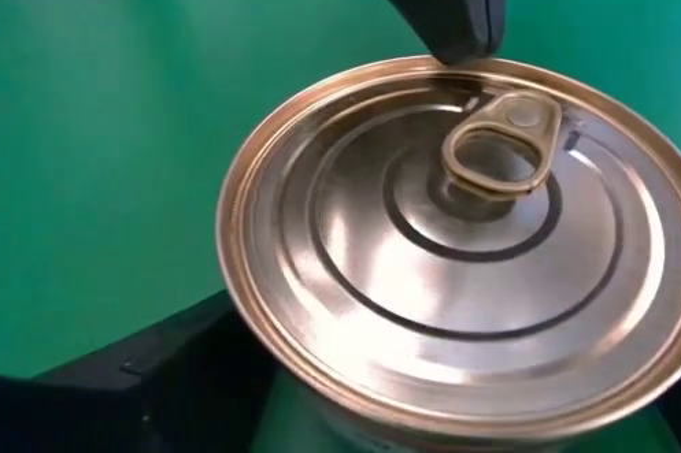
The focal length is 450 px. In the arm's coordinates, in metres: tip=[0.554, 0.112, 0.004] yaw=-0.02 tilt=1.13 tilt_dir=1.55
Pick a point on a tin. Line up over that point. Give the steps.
Tin: at (473, 248)
Going straight down, the gripper lands at: (449, 283)
Offset right in the image ~ 0.000 m
Offset up in the image ~ -0.015 m, ignoring height (the point only appears above the landing spot because of the viewpoint)
Image right, in the arm's axes = (cos(yaw), sin(yaw)) = (cos(-0.02), sin(-0.02)) = (1.000, -0.020)
Image up, in the arm's axes = (-sin(yaw), cos(yaw)) = (0.020, 1.000)
Move = offset right * image right + offset up * image up = 0.000 * (1.000, -0.020) + (-0.015) * (0.020, 1.000) = (0.000, -0.015) m
Goal = tip + move = (0.554, 0.112) + (0.000, -0.015) = (0.554, 0.097) m
Distance to move = sqrt(0.000**2 + (-0.015)**2) = 0.015 m
Lined up already (within 0.02 m)? 0.015 < 0.02, so yes
